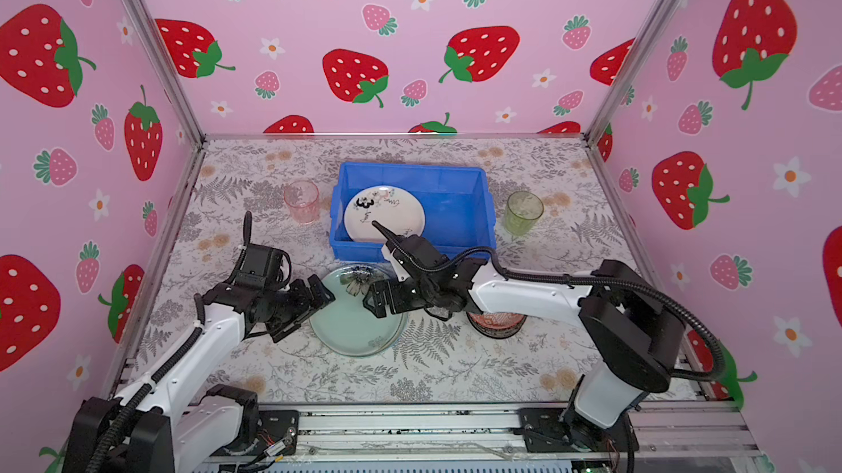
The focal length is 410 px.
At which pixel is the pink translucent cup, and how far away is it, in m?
(303, 201), 1.089 m
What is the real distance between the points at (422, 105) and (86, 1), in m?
0.812
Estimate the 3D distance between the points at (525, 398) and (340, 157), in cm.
73.7
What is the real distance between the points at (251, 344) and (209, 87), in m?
0.679
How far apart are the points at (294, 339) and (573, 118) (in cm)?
98.3
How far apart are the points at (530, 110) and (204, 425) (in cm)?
108.5
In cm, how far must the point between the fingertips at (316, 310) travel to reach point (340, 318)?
5.3
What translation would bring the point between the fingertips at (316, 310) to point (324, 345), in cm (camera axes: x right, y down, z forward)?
1.7, 6.9, -0.8
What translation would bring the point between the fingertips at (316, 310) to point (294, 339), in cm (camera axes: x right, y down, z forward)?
-4.9, 6.6, 1.6
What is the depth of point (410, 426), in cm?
76.9
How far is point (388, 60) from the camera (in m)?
1.082
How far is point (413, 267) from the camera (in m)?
0.682
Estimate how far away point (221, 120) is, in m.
1.231
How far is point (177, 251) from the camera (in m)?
1.003
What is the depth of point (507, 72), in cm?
111.6
